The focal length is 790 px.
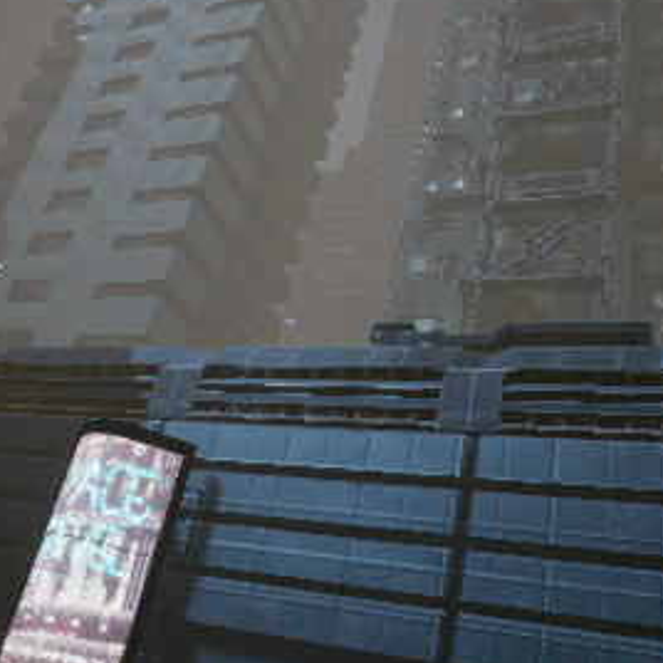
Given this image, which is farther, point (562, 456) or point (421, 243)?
point (421, 243)

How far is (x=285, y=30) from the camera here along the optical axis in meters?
50.6

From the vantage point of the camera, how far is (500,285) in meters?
28.4

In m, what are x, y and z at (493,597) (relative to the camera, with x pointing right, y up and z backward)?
(2.31, -3.83, -11.32)

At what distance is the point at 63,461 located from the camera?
15.4 meters

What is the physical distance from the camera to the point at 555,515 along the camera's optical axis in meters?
11.7

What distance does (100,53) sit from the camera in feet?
168

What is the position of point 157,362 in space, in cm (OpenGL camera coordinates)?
(-370, -68, -1657)

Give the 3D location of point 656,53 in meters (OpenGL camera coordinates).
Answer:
(13.94, 11.92, -35.07)

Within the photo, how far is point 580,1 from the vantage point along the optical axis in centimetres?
3622

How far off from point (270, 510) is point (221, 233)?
3272 centimetres

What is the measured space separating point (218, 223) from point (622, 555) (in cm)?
3533

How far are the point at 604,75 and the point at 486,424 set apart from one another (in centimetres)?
2517

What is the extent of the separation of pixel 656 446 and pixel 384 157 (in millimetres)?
71112

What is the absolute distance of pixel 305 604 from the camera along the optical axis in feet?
40.0

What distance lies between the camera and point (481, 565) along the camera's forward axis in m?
11.6

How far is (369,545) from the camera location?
12353mm

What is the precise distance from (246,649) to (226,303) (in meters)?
34.5

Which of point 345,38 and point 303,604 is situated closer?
point 303,604

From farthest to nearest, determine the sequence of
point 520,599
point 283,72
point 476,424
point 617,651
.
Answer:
point 283,72, point 476,424, point 520,599, point 617,651

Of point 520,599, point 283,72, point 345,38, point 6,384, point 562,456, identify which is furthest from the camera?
point 345,38

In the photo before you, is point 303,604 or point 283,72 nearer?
point 303,604

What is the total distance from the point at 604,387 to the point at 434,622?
465cm
